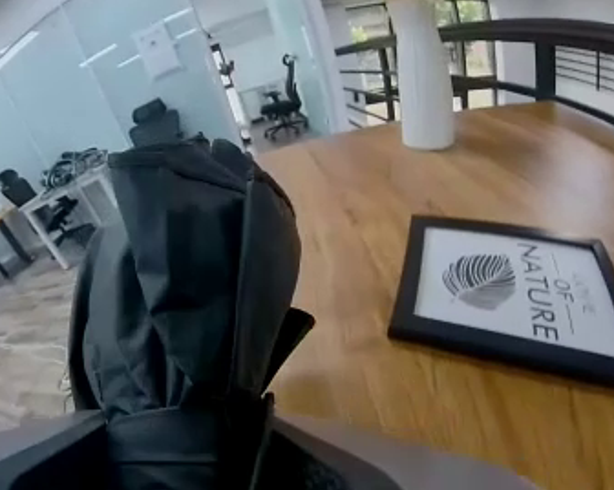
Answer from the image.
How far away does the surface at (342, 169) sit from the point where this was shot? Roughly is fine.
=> Approximately 20 inches.
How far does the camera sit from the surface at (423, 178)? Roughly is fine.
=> That's 17 inches.
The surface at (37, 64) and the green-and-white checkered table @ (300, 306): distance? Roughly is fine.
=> The camera can't see the green-and-white checkered table from here.
